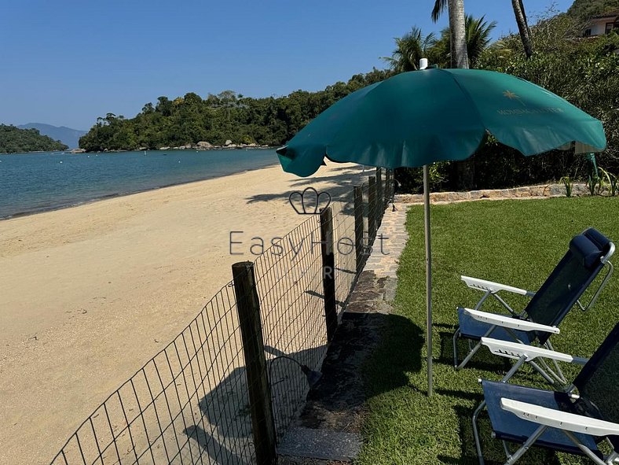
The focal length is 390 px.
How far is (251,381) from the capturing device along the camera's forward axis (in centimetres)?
221

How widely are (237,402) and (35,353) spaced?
3.17 meters

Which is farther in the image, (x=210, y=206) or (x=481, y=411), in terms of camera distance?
(x=210, y=206)

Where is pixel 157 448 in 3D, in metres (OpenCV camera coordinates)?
(-1.17, 1.66, 3.04)

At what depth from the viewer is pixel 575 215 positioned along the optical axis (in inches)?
299

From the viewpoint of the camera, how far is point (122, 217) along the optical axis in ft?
50.0

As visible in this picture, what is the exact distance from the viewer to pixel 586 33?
41688 mm

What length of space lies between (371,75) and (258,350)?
8403cm

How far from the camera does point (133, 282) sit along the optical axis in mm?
7156

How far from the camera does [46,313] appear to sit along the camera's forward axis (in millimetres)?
6188

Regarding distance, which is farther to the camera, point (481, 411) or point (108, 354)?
point (108, 354)

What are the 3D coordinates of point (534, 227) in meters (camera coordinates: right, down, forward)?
(4.02, -0.08, 7.05)

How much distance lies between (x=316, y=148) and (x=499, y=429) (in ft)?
5.65

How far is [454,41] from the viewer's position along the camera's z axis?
1022cm

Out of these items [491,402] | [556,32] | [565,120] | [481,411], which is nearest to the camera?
[565,120]

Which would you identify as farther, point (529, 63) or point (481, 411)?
point (529, 63)

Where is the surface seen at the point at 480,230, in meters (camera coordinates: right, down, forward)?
(3.10, -0.03, 7.16)

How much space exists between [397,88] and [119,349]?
4372 millimetres

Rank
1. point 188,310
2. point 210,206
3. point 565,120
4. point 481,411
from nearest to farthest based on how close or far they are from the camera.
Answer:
point 565,120 < point 481,411 < point 188,310 < point 210,206

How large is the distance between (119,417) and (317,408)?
76.9 inches

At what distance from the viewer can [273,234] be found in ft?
31.8

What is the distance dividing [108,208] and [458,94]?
1889 cm

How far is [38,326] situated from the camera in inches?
225
